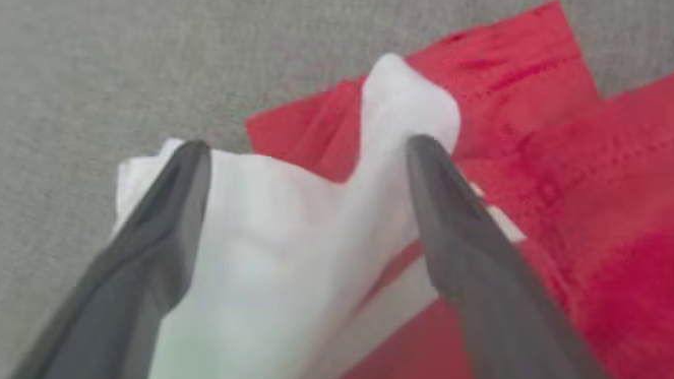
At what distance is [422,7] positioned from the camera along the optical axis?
0.519 feet

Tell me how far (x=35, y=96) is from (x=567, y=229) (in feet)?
0.655

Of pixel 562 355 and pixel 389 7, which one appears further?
pixel 389 7

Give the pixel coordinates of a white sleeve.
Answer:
[285,255]

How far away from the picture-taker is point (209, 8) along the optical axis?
0.594 ft

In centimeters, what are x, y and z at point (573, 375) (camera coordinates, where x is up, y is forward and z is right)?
(-2.2, 6.2, 2.8)

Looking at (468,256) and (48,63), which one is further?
(48,63)

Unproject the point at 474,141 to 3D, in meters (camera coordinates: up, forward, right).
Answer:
(0.013, 0.132, 0.037)

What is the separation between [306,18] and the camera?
16.9 centimetres

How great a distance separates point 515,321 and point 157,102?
0.148 metres

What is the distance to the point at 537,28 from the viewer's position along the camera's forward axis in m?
0.138

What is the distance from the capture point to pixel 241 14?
17.6 cm

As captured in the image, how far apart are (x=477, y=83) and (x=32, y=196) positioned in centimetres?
16.2

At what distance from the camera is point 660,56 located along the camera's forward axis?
0.138 metres

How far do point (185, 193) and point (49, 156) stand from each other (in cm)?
12.7

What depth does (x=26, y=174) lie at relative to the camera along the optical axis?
0.618ft

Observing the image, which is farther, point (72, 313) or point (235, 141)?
point (235, 141)

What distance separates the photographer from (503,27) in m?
0.141
